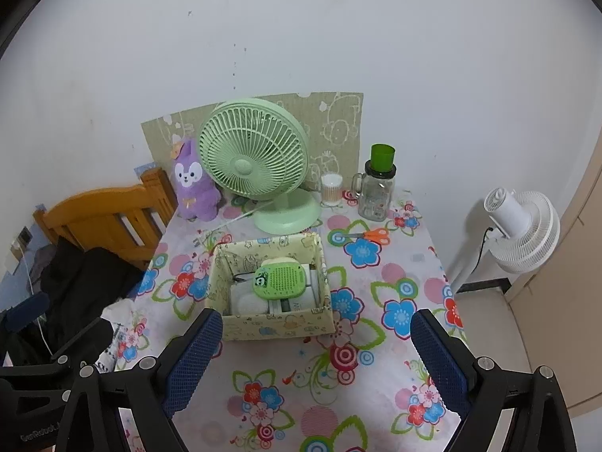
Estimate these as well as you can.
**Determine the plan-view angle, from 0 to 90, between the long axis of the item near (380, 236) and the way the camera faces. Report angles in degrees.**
82

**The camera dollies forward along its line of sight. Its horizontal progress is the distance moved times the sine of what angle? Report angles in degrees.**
47

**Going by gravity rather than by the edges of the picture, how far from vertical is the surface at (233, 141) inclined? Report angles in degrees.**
2

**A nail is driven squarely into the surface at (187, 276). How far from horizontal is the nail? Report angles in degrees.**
90

